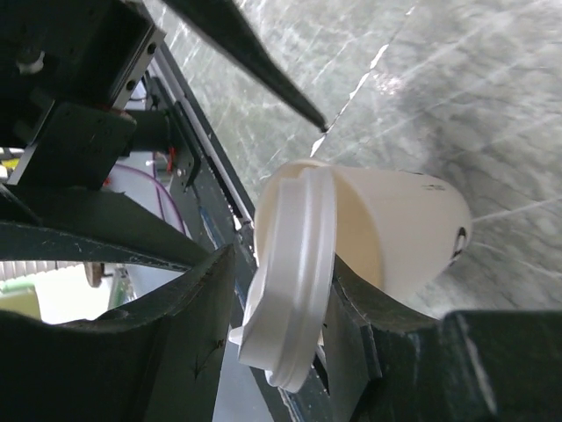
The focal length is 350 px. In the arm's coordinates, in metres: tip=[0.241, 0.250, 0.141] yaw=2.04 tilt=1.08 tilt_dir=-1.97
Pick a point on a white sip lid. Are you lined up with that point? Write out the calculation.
White sip lid: pixel (299, 229)
Where the gripper would land if it went straight down: (430, 219)
Gap right in the picture ~ 0.032 m (measured parallel to the ground, though from here the point appears left of the landing spot)
Gap up in the picture ~ 0.016 m (measured parallel to the ground, though from here the point appears below the landing spot)
Picture right, in the arm's axes = (cos(yaw), sin(yaw)) = (cos(2.04), sin(2.04)) = (-0.452, 0.892)
Picture up, in the arm's axes = (-sin(yaw), cos(yaw)) = (-0.892, -0.452)
Move = gap right * picture right + gap up * picture up = 0.032 * (-0.452, 0.892) + 0.016 * (-0.892, -0.452) = (-0.029, 0.021) m
New position = tip + move = (0.241, 0.250) + (-0.029, 0.021) = (0.212, 0.271) m
Distance to move = sqrt((-0.029)**2 + 0.021**2) = 0.036 m
Lined up (within 0.02 m)? 0.036 >= 0.02, so no
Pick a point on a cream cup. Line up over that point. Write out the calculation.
Cream cup: pixel (399, 229)
Where the gripper would land if it went straight down: (430, 219)
Gap right in the picture ~ 0.030 m (measured parallel to the ground, though from here the point appears left of the landing spot)
Gap up in the picture ~ 0.008 m (measured parallel to the ground, though from here the point appears below the landing spot)
Picture right, in the arm's axes = (cos(yaw), sin(yaw)) = (cos(2.04), sin(2.04)) = (-0.452, 0.892)
Picture up, in the arm's axes = (-sin(yaw), cos(yaw)) = (-0.892, -0.452)
Move = gap right * picture right + gap up * picture up = 0.030 * (-0.452, 0.892) + 0.008 * (-0.892, -0.452) = (-0.021, 0.023) m
New position = tip + move = (0.241, 0.250) + (-0.021, 0.023) = (0.220, 0.273) m
Distance to move = sqrt((-0.021)**2 + 0.023**2) = 0.031 m
Lined up to begin with (within 0.02 m)? 0.031 >= 0.02, so no
